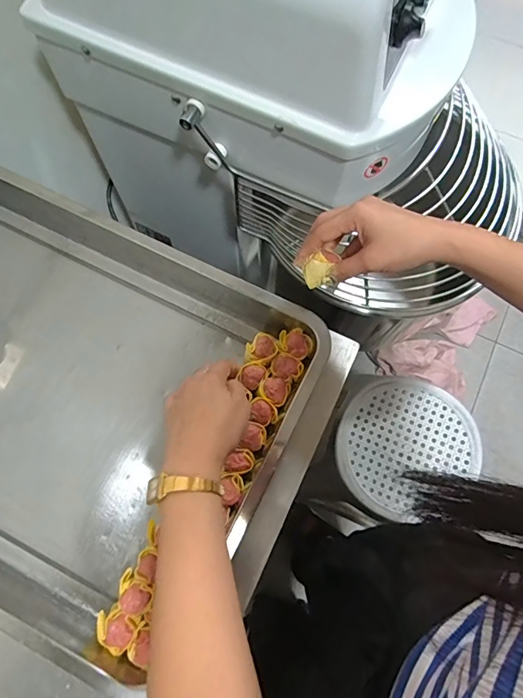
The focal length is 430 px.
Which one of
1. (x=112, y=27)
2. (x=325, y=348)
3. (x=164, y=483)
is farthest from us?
(x=112, y=27)

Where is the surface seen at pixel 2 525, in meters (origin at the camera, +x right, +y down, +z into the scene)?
(-0.266, 0.181, 0.446)

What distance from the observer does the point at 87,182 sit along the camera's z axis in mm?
884

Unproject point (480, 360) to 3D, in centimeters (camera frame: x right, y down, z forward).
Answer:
(64.2, 3.3, 127.2)

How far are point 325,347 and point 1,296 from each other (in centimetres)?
39.2

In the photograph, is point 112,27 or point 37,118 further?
point 37,118

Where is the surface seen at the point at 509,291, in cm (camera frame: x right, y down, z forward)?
(21.0, -4.9, 36.8)

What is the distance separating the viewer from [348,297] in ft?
2.317

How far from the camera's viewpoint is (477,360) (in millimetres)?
1269

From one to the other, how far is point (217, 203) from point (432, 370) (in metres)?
0.805

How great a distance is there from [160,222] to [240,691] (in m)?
0.859

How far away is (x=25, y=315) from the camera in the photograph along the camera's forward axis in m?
0.519

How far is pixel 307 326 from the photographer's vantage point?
18.39 inches

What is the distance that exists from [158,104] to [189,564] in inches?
21.68

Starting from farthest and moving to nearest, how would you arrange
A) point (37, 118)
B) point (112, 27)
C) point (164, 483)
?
point (37, 118) → point (112, 27) → point (164, 483)

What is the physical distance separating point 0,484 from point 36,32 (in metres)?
0.550

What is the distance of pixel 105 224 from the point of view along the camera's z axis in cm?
48.9

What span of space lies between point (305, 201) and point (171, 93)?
216mm

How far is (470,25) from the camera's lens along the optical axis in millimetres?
548

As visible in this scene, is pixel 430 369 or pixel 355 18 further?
pixel 430 369

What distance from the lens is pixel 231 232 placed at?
82.7 cm

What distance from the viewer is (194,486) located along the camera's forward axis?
0.316 m

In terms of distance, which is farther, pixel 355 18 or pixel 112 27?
pixel 112 27
